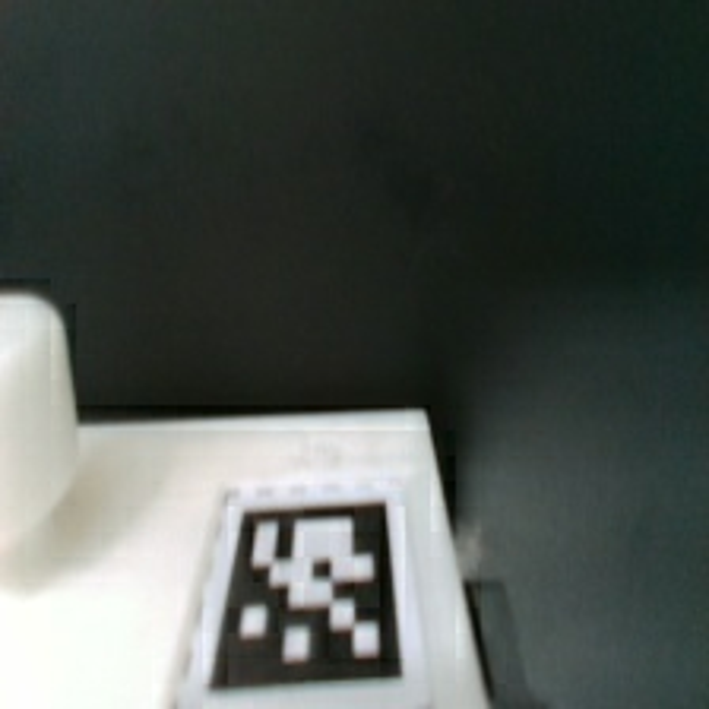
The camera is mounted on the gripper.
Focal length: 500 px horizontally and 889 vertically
How far does the camera sit from the point at 577,159?
A) 0.17 metres B) 0.32 metres C) 0.09 metres
C
How far does the camera sit from the point at 659,207?
A) 0.04 metres B) 0.02 metres C) 0.09 metres D) 0.01 metres
C
How far does the camera sit from the point at 628,77?
A) 0.37 metres B) 0.09 metres C) 0.75 metres D) 0.18 metres
B
How far does the camera sit from the point at 147,232?
A) 0.04 metres B) 0.02 metres C) 0.09 metres D) 0.21 metres
C
How far does the camera sit from the point at 441,188?
A) 0.09 metres B) 0.36 metres C) 0.18 metres
A
